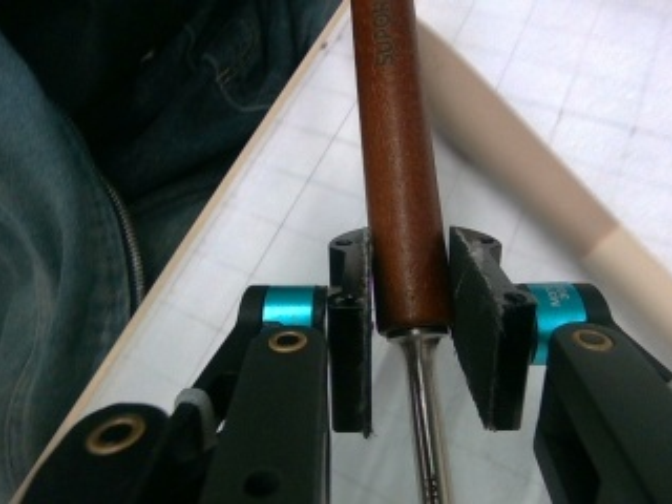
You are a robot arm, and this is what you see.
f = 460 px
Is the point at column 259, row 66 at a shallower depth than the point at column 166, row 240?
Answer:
No
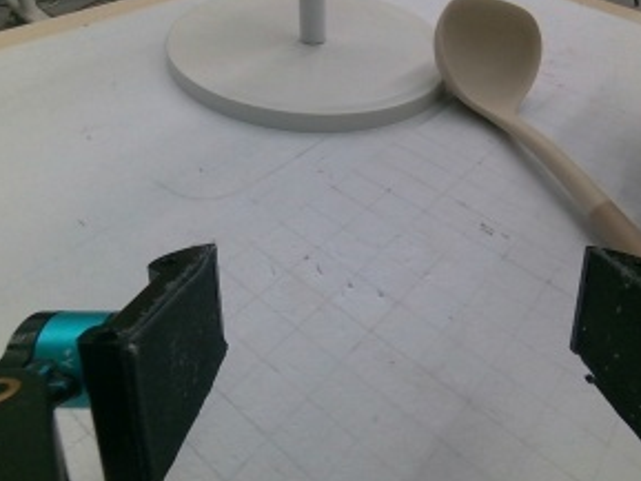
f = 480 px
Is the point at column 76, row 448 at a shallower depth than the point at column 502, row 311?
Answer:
Yes
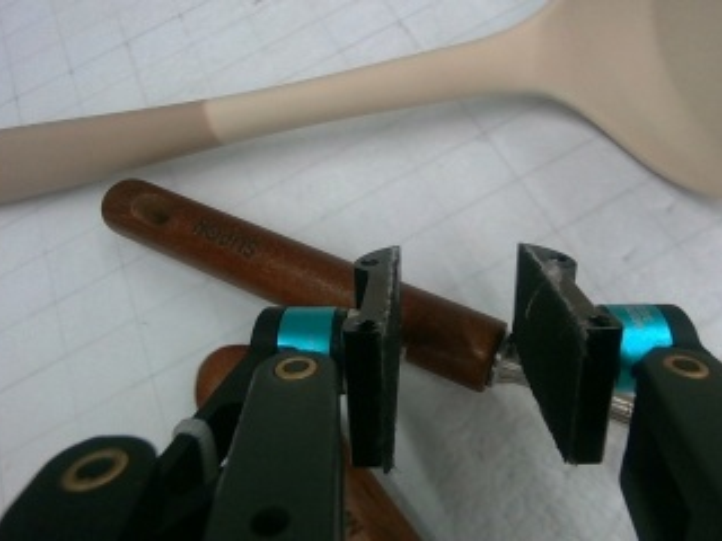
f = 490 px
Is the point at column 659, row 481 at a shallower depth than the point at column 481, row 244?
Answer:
Yes
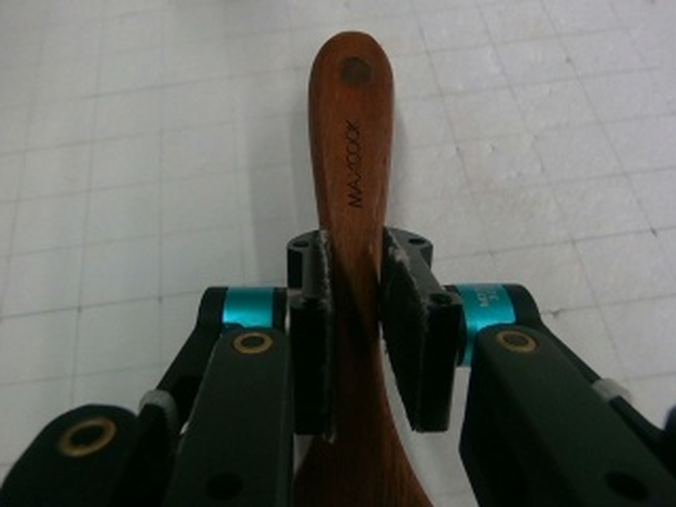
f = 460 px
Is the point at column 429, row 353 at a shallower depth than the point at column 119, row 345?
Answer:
Yes
